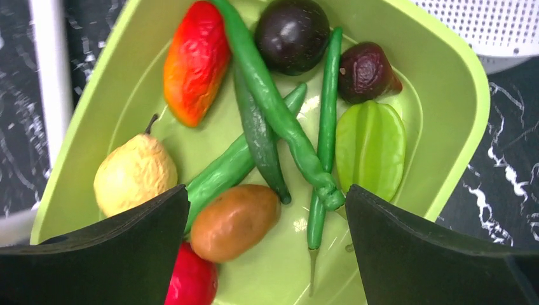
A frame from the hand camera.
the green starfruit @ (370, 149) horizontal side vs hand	Right
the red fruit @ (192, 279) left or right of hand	Left
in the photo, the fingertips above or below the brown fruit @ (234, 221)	Above
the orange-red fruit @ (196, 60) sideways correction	6 centimeters left
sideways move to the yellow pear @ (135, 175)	11 centimeters left
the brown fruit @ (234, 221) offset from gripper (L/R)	3 centimeters left
